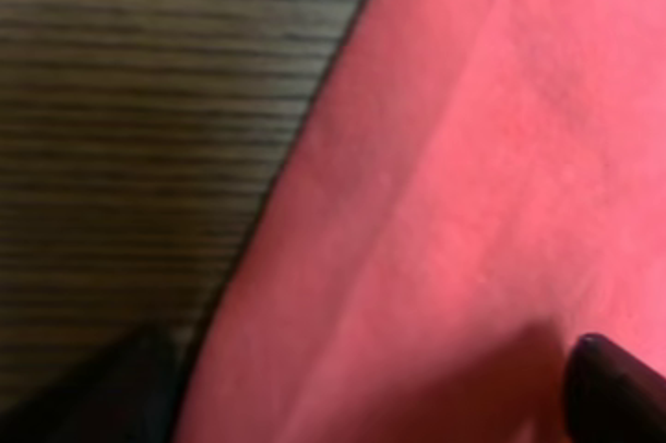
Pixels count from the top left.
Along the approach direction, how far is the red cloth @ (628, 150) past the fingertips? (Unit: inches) About 1.1 in
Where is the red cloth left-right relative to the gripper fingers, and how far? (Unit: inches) Right by 1.9 in
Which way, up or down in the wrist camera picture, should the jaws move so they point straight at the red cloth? Up
